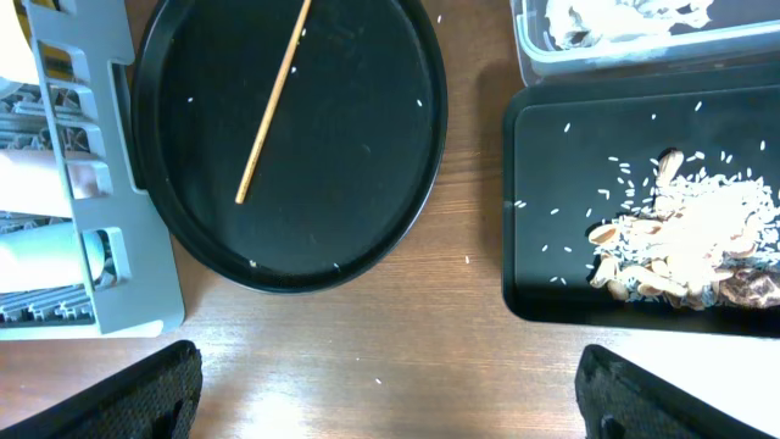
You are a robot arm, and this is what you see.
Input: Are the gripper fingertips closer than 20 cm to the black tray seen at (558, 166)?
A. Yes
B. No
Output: B.
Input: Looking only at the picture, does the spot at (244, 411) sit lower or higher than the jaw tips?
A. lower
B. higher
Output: A.
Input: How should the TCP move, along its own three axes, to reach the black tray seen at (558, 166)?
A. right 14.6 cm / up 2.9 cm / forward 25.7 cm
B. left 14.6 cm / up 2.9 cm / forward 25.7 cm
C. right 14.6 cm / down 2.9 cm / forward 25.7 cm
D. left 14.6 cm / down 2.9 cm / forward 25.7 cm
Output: C.
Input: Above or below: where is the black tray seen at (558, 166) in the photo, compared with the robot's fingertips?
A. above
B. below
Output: A.
